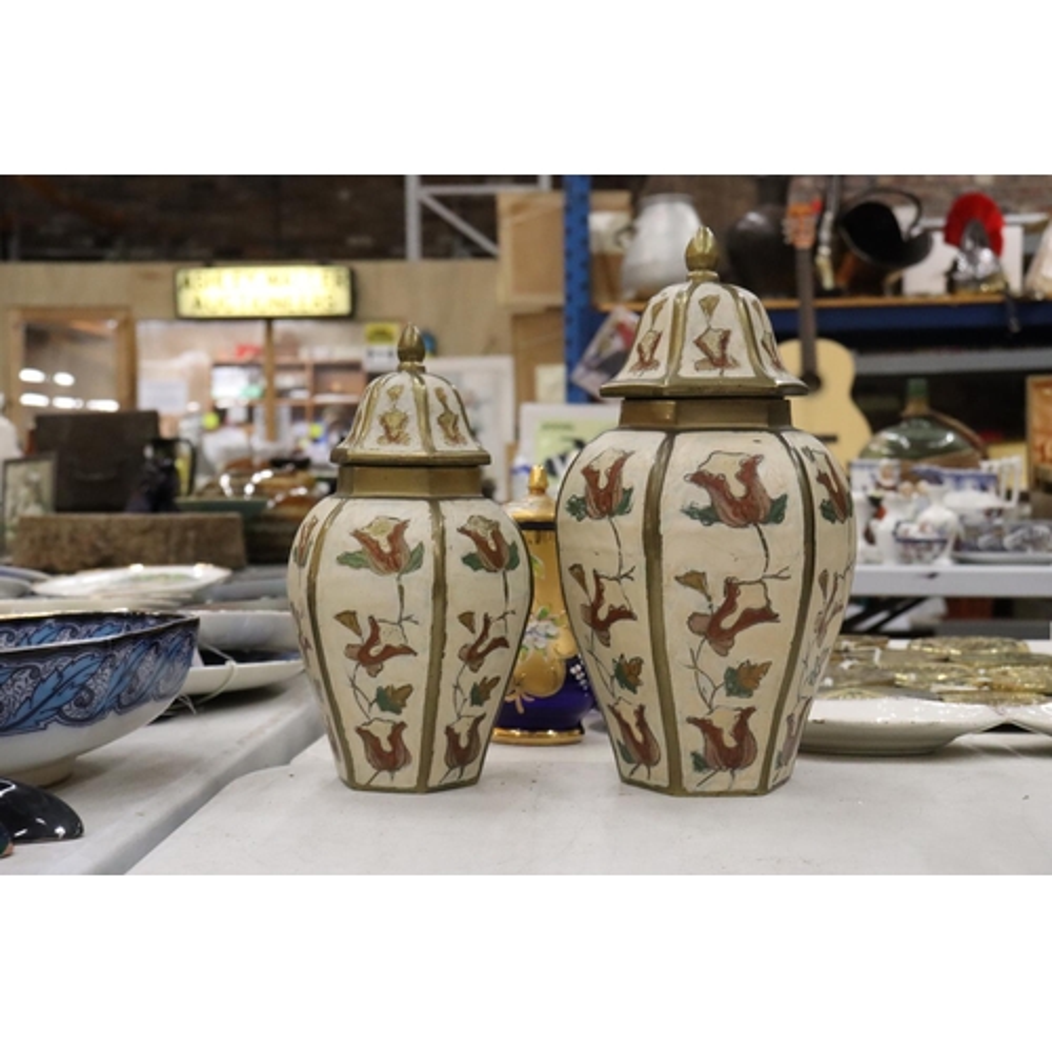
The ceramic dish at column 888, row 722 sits 1.808 m from the camera.
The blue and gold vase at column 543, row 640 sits 1.867 m from the camera.
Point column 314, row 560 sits 1.662 m from the camera.
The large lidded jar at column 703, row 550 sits 1.625 m from the camera.
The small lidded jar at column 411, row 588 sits 1.637 m from the camera.
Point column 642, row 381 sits 1.682 m from the camera.
